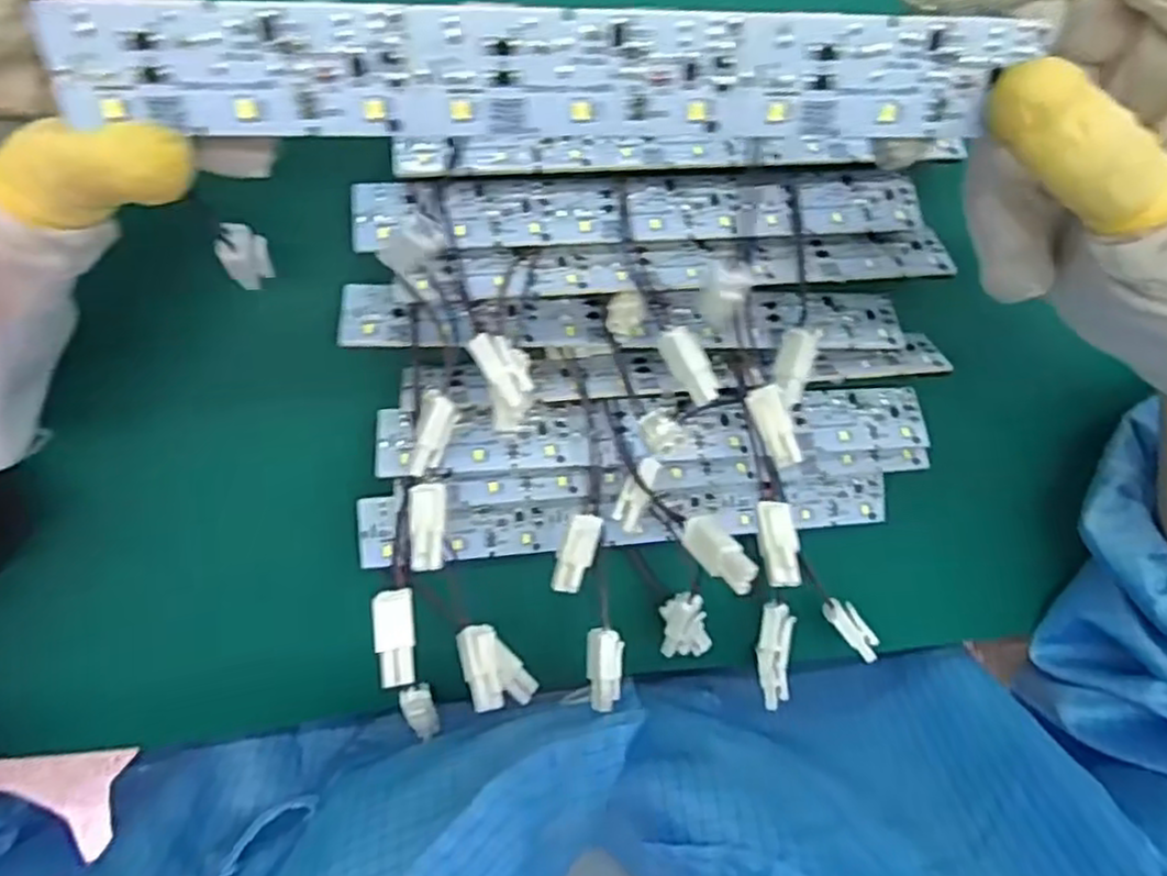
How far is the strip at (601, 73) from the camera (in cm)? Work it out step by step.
Edges: (31, 28), (1049, 47)
Physical span ≈ 19.9 cm
Apparent span = √((1049 - 31)² + (47 - 28)²) = 1018 px
Focal length ≈ 790 px
Depth = focal length · physical span / apparent span = 790 · 19.9 / 1018 = 15.4 cm
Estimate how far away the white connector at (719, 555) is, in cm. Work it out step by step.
Edges: (685, 519), (751, 590)
Physical span ≈ 2.8 cm
Apparent span = √((751 - 685)² + (590 - 519)²) = 97 px
Depth = focal length · physical span / apparent span = 790 · 2.8 / 97 = 22.8 cm
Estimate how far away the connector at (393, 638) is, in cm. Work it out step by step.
Edges: (391, 589), (397, 690)
Physical span ≈ 2.9 cm
Apparent span = √((397 - 391)² + (690 - 589)²) = 101 px
Depth = focal length · physical span / apparent span = 790 · 2.9 / 101 = 22.7 cm
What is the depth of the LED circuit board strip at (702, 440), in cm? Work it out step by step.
Edges: (375, 437), (926, 430)
Physical span ≈ 19.1 cm
Apparent span = √((926 - 375)² + (437 - 430)²) = 551 px
Depth = focal length · physical span / apparent span = 790 · 19.1 / 551 = 27.4 cm
